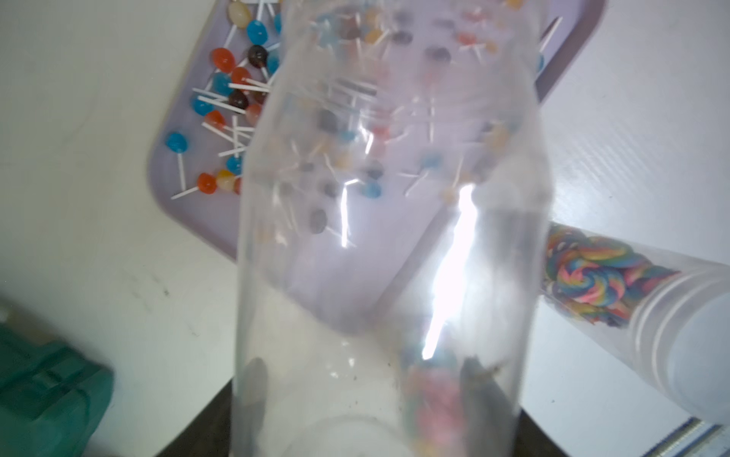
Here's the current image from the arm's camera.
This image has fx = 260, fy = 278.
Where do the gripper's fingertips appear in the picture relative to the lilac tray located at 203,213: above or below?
below

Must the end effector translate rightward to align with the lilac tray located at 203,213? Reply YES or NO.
NO

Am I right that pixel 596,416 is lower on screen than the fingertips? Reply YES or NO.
YES

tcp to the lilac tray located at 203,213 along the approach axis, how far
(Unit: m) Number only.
0.136

